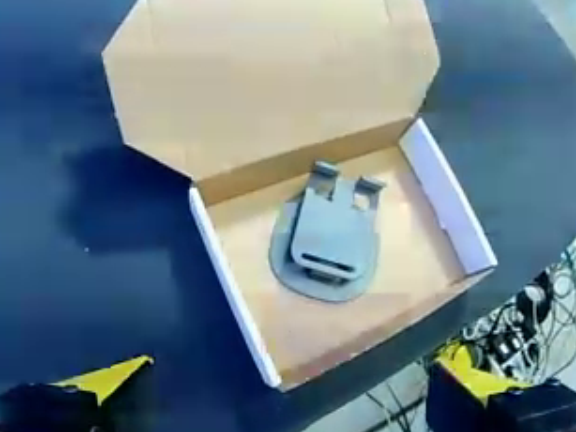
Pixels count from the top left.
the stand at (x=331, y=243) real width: 7.7 cm.
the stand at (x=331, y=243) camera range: 28.1 cm.
